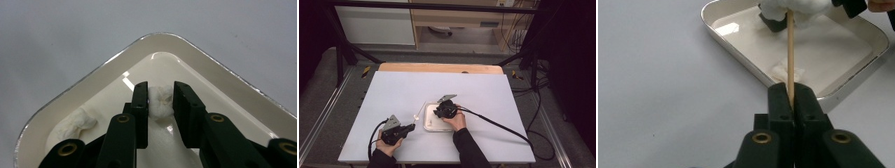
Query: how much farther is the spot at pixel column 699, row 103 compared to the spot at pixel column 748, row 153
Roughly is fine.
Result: About 11 cm.
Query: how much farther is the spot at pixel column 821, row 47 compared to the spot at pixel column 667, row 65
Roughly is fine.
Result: About 3 cm.
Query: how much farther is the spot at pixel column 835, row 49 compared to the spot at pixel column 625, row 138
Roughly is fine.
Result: About 8 cm.
